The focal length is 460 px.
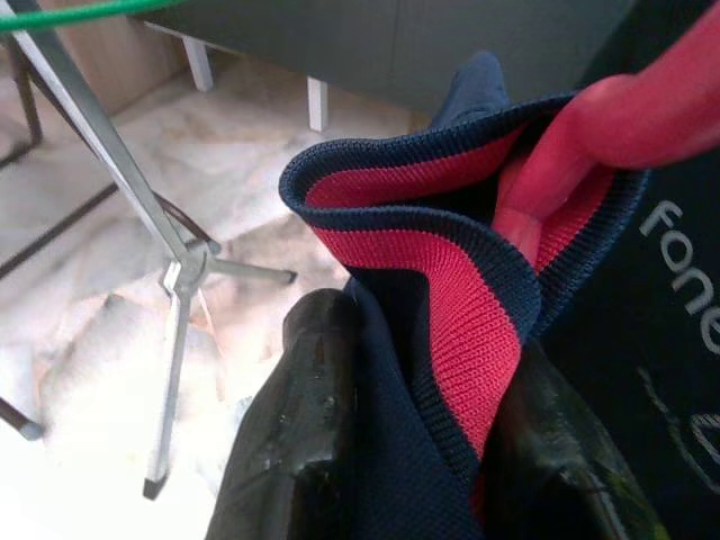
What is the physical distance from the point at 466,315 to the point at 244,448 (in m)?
0.035

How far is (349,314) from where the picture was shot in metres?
0.079

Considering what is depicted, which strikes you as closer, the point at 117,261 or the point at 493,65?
the point at 493,65

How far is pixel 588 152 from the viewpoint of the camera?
0.199 ft

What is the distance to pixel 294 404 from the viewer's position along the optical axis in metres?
0.061

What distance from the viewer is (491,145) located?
68 millimetres

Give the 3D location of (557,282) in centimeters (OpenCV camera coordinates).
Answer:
(2.9, 0.1, 6.8)

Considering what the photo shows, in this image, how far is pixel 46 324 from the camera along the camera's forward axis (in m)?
0.868

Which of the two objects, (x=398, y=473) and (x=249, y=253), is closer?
(x=398, y=473)

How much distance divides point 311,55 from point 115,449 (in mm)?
870

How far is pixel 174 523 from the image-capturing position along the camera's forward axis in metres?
0.692

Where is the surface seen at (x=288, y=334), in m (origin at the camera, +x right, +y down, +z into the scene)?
(-0.013, 0.011, 0.079)

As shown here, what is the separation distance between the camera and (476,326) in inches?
2.46

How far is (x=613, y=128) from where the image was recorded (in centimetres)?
6.6

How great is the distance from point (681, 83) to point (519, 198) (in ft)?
0.080

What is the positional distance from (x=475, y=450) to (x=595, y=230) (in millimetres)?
36

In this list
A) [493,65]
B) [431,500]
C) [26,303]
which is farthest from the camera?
[26,303]

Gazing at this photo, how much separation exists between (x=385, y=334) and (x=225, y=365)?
824 mm

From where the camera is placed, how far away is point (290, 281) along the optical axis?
96.3 centimetres

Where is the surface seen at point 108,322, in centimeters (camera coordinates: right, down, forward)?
(-48.9, 9.3, 87.8)

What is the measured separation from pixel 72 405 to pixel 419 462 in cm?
90.6

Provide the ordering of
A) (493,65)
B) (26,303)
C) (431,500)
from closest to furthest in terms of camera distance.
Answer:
(431,500), (493,65), (26,303)
